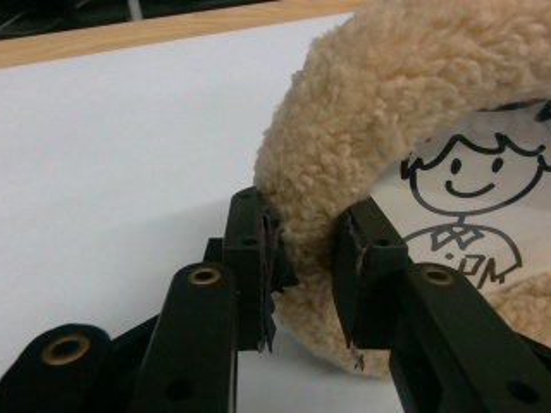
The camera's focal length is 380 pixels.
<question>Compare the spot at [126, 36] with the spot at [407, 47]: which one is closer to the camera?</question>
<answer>spot at [407, 47]</answer>
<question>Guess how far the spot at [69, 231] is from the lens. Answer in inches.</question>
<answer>6.8</answer>
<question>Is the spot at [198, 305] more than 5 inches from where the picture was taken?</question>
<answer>Nope</answer>
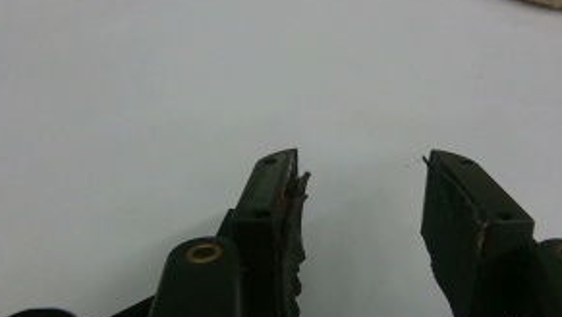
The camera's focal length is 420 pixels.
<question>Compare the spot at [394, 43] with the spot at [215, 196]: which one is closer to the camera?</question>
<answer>spot at [215, 196]</answer>
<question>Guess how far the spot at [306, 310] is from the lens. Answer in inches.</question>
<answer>5.4</answer>
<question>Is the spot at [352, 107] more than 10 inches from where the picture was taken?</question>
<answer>Nope</answer>
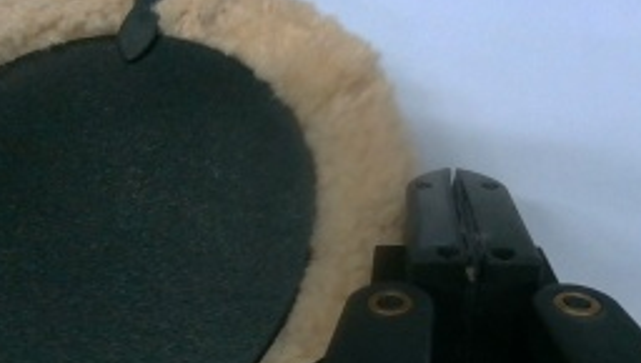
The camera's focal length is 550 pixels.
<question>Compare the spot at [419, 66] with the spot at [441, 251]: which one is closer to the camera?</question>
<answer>spot at [441, 251]</answer>
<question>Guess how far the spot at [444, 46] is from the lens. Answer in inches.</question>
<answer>6.1</answer>
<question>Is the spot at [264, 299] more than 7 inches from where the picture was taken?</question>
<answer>Nope</answer>
